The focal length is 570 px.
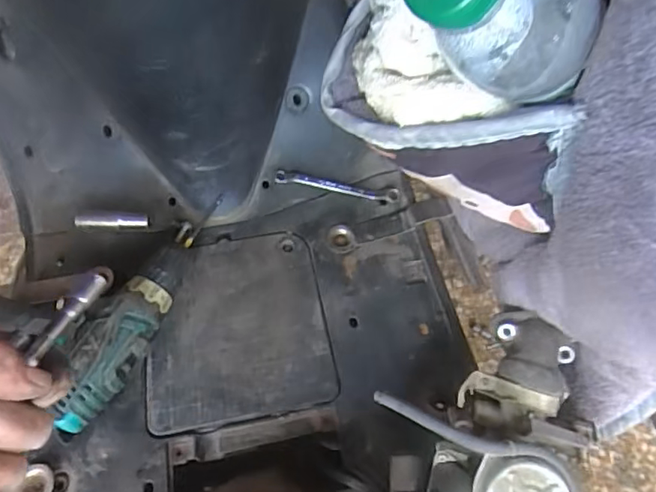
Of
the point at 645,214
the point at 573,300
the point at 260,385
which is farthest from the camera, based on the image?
the point at 260,385

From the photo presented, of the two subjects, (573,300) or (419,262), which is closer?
(573,300)

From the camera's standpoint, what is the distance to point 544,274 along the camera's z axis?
360 mm

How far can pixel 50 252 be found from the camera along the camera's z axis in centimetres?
61.2

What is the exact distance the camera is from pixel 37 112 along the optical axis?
61.2 cm

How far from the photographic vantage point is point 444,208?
1.970 ft

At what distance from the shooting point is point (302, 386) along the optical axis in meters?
0.516

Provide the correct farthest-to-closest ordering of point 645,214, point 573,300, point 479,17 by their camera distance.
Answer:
point 573,300 > point 645,214 > point 479,17

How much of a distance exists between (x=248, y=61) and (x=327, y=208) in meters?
0.189

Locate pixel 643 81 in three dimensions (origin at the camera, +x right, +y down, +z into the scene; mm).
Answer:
(113, -59, 204)

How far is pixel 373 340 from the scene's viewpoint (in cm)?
54.1

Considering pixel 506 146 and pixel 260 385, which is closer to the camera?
pixel 506 146

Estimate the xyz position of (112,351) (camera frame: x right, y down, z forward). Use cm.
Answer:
(-18.6, 9.1, 49.1)

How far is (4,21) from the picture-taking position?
552mm

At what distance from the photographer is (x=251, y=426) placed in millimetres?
501

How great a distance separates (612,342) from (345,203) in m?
0.348

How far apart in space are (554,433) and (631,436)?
1.687ft

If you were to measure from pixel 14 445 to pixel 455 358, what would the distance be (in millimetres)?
370

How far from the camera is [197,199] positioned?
0.594 meters

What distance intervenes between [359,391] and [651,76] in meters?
0.373

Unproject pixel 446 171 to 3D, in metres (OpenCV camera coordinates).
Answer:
(0.072, -0.045, 0.345)

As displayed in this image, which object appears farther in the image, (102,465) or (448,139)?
(102,465)

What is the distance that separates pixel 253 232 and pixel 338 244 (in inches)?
3.69
